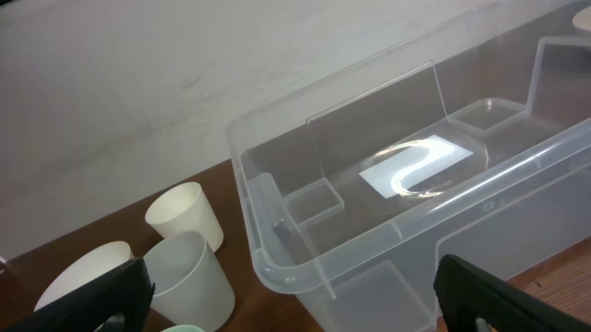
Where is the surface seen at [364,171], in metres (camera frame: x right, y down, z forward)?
(0.094, 0.006, 0.417)

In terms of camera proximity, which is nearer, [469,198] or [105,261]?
[469,198]

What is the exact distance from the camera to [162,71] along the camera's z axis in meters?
0.534

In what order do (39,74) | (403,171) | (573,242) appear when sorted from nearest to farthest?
1. (573,242)
2. (403,171)
3. (39,74)

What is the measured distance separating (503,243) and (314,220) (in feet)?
0.661

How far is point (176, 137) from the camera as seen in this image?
586 mm

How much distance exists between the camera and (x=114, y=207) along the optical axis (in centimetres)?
62.0

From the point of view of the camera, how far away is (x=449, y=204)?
6.42 inches

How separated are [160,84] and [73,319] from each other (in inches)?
21.66

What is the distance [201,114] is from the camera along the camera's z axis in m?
0.579

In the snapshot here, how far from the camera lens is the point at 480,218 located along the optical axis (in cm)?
19.7

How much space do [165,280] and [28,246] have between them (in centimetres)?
53.4

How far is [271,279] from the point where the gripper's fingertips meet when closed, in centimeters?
7.2

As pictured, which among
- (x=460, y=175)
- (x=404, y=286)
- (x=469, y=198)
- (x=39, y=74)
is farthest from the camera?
(x=39, y=74)

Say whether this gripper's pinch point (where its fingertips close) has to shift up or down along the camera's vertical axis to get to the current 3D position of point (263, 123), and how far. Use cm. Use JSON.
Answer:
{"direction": "up", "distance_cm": 8.9}

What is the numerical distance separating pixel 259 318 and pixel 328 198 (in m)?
0.170

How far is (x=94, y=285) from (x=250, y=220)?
0.438ft

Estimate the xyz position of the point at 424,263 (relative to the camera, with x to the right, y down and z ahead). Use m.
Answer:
(0.085, 0.065, 0.200)

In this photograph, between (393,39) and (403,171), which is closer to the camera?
(403,171)

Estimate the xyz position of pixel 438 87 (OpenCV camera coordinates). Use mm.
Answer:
(197, -112, 417)

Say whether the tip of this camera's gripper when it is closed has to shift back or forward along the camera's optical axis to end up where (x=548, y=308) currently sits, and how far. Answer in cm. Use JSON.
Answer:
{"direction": "back", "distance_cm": 3.3}

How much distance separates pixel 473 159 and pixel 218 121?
1.447 ft

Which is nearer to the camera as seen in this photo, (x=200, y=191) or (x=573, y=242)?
(x=573, y=242)

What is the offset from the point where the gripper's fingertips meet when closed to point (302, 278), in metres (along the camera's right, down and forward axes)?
(0.004, 0.025, 0.061)

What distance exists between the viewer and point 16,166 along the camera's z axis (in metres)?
0.552

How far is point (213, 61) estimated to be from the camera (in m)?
0.544

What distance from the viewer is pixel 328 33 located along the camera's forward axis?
1.862 ft
